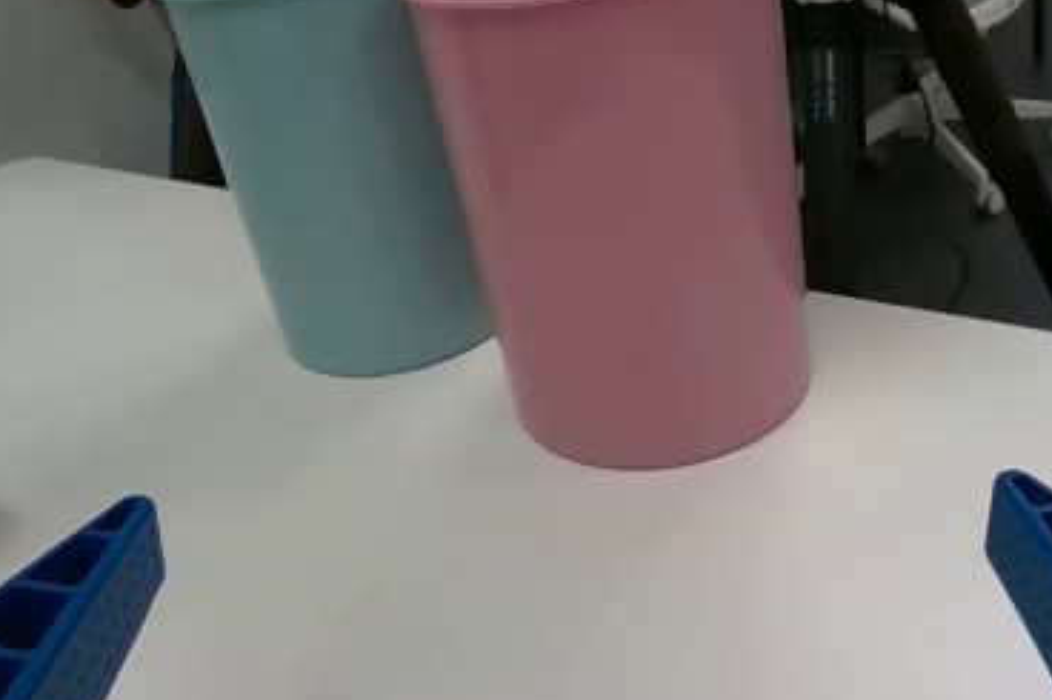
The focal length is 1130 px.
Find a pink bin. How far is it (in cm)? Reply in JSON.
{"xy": [621, 144], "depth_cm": 43.1}
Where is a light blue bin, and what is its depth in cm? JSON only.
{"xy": [310, 81], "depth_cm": 53.5}
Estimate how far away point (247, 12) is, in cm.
51.8
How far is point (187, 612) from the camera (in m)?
0.46
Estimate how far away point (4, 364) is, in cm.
69.1
